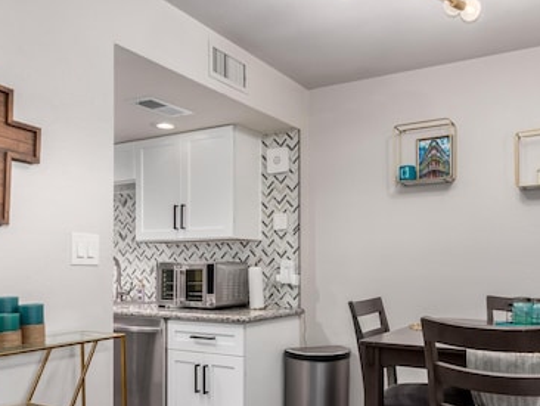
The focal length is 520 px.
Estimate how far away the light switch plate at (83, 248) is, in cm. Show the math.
Edge pixels: (85, 232), (85, 265)
Actual size ≈ 13.2 cm
Apparent size = 265 - 232 = 33 px
Distance from the camera = focal length · actual size / apparent size = 520 · 13.2 / 33 = 208.0 cm
